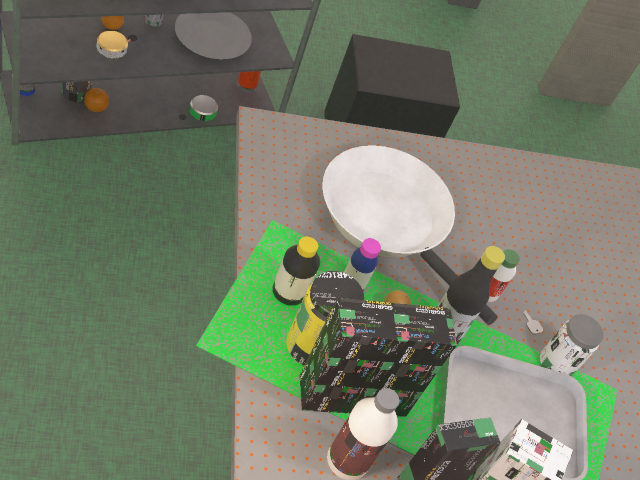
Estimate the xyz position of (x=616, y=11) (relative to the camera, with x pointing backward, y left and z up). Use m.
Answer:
(-3.166, -0.986, 0.760)

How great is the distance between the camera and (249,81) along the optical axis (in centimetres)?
302.6

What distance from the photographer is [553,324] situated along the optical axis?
63.98 inches

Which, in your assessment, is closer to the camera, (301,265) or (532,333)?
(301,265)

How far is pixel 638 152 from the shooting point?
3407 mm

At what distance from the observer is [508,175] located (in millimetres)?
1823

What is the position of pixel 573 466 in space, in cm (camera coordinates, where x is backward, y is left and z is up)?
(-145.7, -38.8, -34.7)

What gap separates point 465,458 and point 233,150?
5.900 feet

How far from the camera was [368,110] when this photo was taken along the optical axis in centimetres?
277.7

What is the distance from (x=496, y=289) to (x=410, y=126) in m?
1.32

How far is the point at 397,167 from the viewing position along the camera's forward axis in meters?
1.73

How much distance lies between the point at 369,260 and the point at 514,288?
0.32m

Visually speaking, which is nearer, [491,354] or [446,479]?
[446,479]

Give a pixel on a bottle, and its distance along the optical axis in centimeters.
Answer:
(364, 261), 148.4 centimeters

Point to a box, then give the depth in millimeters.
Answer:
(453, 451), 1227 millimeters

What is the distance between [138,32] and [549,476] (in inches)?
77.14

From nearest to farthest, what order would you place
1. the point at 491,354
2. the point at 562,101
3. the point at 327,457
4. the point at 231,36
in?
the point at 327,457
the point at 491,354
the point at 231,36
the point at 562,101

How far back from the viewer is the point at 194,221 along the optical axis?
2703 millimetres

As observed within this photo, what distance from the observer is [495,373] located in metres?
1.52
